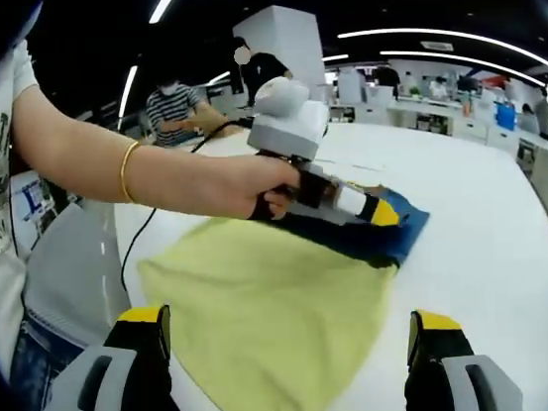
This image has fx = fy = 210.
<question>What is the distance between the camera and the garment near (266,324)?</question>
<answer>19.6 centimetres.</answer>
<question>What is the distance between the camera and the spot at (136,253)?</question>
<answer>36.0 centimetres.</answer>
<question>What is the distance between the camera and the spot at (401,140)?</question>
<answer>68.4 centimetres.</answer>
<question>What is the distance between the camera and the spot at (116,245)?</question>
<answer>40.5 centimetres.</answer>
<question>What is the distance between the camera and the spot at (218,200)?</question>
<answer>17.6 centimetres.</answer>
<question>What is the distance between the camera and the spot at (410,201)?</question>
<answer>33.2 centimetres.</answer>
